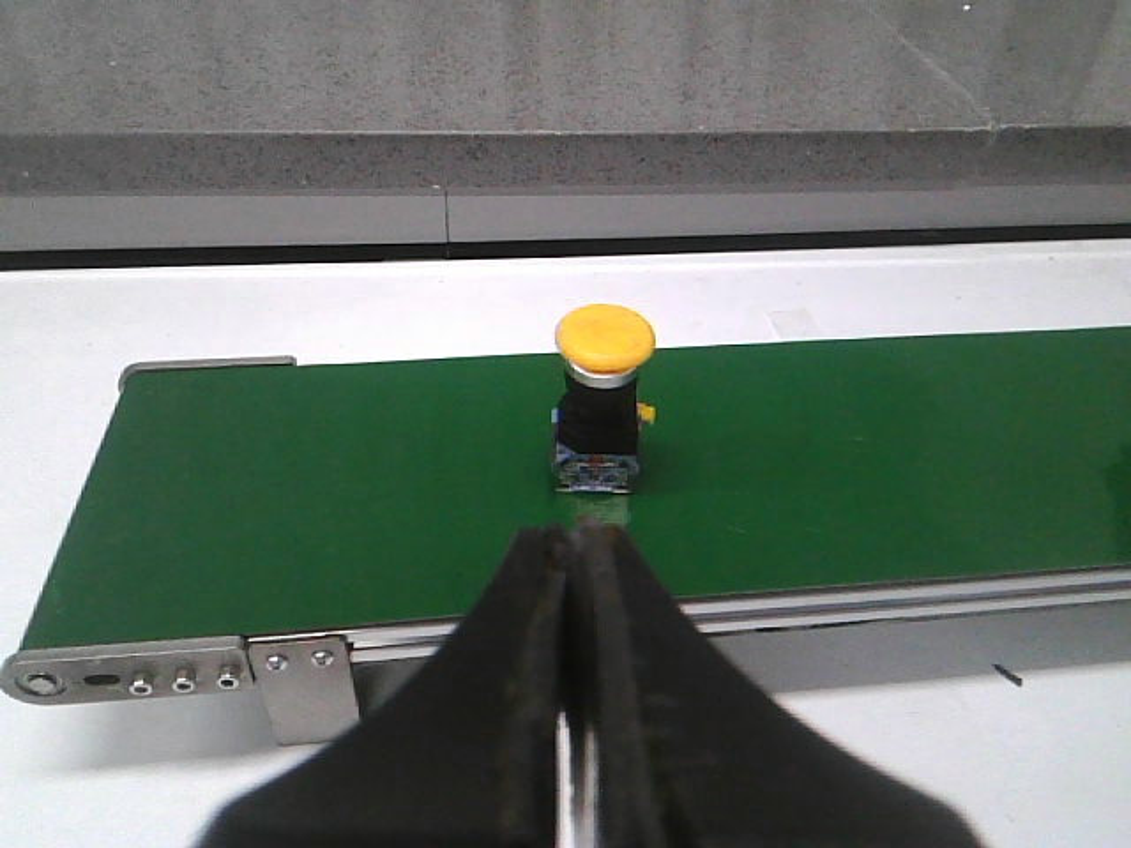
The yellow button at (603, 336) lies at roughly 12.3 in from the camera.
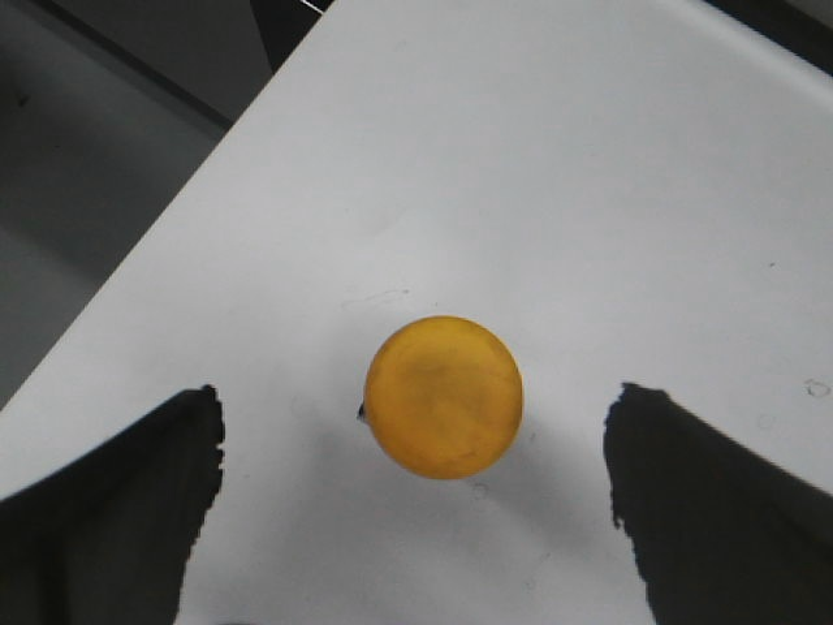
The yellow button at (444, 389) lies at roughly 6.0 in from the camera.
